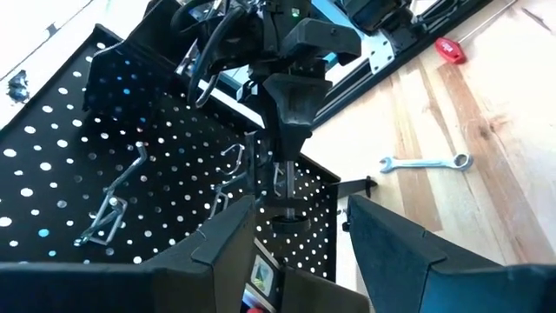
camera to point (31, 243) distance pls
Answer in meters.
Roughly 0.210m.

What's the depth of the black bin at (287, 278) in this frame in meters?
Close to 0.249m.

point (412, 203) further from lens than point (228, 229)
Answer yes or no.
Yes.

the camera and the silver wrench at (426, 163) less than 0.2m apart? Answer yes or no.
No.

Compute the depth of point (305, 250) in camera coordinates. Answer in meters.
It's roughly 0.401m from the lens.

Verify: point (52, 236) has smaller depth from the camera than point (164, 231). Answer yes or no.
Yes.

